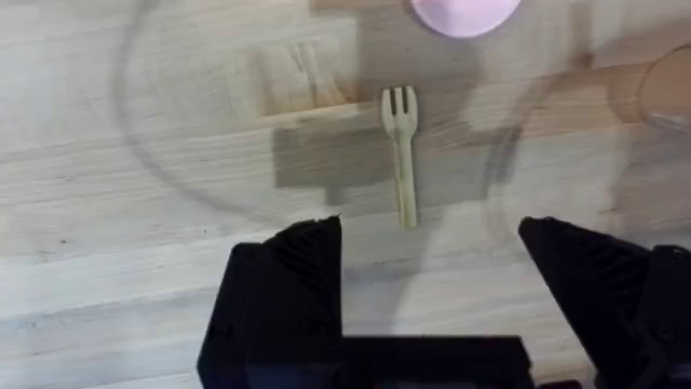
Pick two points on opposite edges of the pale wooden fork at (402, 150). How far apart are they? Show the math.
Real size ≈ 11.2 cm
Edge pixels: (397, 86), (408, 227)
Apparent size = sqrt((408 - 397)^2 + (227 - 86)^2) = 141 px
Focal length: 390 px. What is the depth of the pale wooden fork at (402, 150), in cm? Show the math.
Distance = focal length * real size / apparent size = 390 * 11.2 / 141 = 31.0 cm
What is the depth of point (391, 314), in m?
0.359
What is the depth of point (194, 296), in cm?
33.6
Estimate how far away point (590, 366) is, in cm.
40.4
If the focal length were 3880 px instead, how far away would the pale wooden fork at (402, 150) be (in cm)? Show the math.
Distance = focal length * real size / apparent size = 3880 * 11.2 / 141 = 308.2 cm
